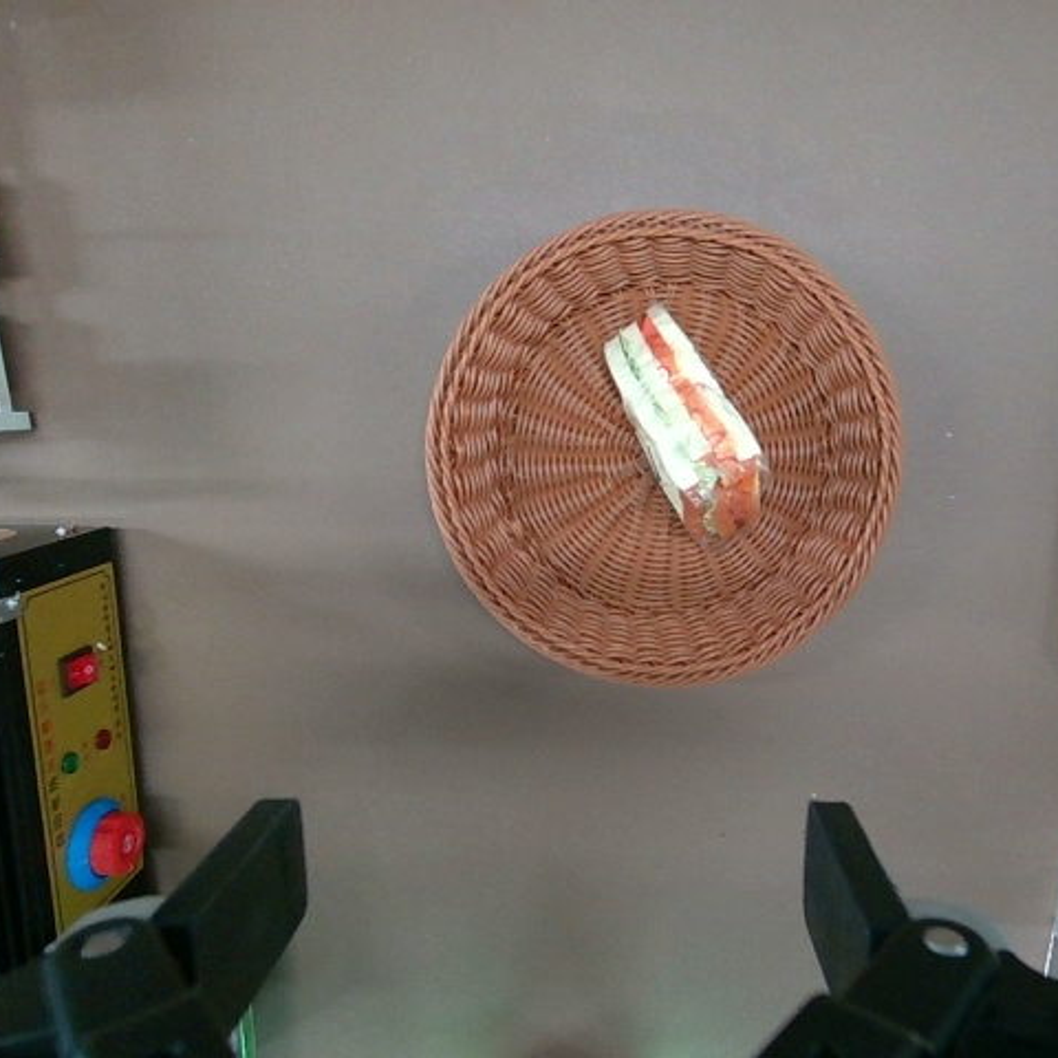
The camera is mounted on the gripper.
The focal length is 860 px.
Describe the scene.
A round brown wicker basket holding a wrapped sandwich sits on a plain grey-brown surface. On the left is a black appliance with a gold control panel, a red switch and a red knob. Two black gripper fingers reach in from the bottom corners.
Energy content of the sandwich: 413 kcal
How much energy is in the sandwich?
The sandwich contains 413 kcal.
Check whether the width of the round wicker basket @ <510, 508> is under 40 centimetres.
yep
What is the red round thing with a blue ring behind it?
It is a control knob on the gold panel.
Can you estimate how wide the sandwich @ <684, 419> actually is? Measure in cm. Number only.
5.3
